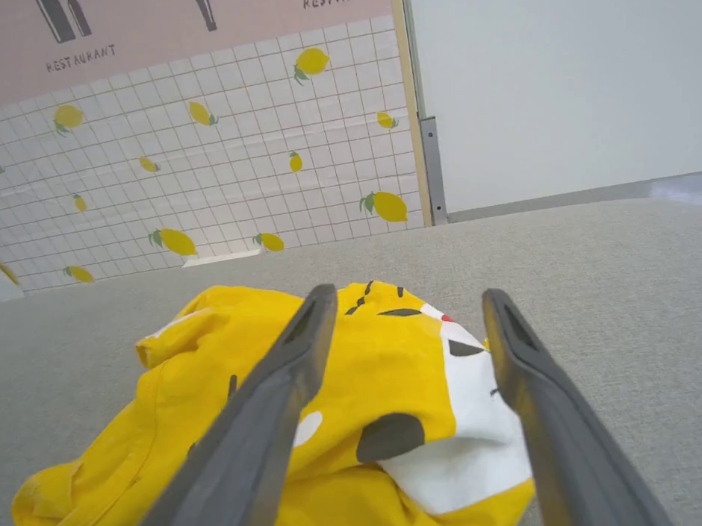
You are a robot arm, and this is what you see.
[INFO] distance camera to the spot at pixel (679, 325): 21.7 centimeters
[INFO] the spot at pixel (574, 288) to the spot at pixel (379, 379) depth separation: 11.4 centimeters
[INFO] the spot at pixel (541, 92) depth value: 90.1 centimeters
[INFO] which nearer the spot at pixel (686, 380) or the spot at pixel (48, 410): The spot at pixel (686, 380)
